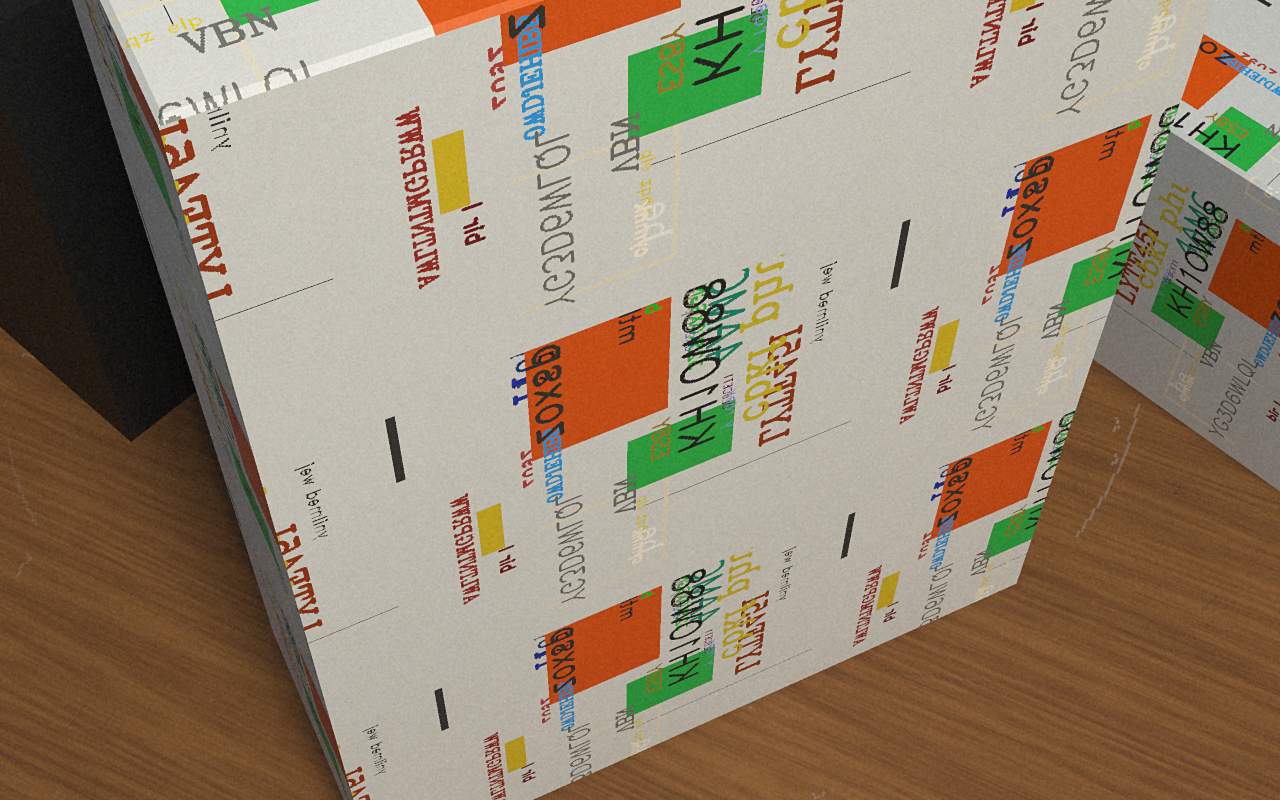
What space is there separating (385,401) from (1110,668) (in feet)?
0.644

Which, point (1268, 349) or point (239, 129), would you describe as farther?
point (1268, 349)

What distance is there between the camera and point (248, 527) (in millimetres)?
321

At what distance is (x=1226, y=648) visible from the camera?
1.264ft

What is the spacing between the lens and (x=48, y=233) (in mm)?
357

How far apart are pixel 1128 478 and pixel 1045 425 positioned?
77 millimetres

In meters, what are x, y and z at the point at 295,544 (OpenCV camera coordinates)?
(-0.048, 0.020, 0.260)

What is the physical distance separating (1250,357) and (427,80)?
238mm

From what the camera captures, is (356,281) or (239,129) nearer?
(239,129)

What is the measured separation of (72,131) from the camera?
34.4 centimetres

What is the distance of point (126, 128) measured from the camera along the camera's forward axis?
0.780 ft

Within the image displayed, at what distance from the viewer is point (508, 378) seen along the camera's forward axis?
0.253 metres

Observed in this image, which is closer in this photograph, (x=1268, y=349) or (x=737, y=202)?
(x=737, y=202)

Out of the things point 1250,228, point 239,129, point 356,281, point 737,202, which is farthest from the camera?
point 1250,228

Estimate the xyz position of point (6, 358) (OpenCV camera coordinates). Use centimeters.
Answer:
(-14.3, -0.9, 42.6)

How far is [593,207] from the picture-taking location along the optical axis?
0.765 feet

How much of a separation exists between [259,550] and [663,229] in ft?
0.357

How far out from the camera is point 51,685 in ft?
1.243

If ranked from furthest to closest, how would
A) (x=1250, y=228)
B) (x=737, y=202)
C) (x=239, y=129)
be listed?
(x=1250, y=228) > (x=737, y=202) > (x=239, y=129)

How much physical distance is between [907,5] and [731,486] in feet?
0.321

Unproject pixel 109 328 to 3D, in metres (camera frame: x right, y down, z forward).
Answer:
(-0.108, -0.015, 0.385)

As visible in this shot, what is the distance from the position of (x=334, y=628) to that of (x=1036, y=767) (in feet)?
0.513

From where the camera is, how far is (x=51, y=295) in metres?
0.383
